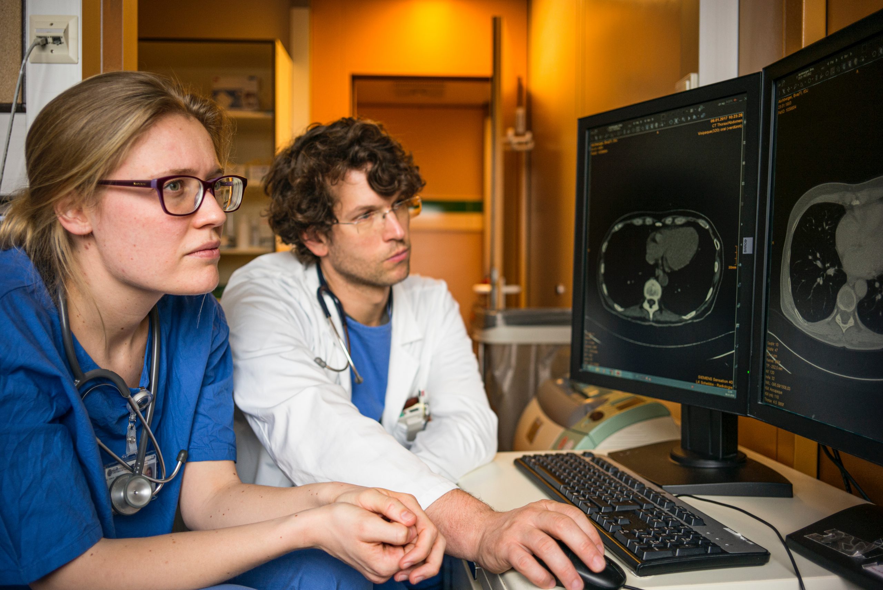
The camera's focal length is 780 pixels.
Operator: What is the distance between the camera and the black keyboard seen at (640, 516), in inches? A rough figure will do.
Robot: 35 in.
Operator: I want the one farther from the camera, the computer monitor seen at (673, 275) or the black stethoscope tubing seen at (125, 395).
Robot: The computer monitor.
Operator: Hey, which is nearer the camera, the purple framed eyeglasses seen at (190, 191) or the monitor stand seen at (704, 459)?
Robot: The purple framed eyeglasses.
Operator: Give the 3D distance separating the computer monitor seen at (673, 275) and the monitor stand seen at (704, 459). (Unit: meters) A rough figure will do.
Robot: 0.26 m.
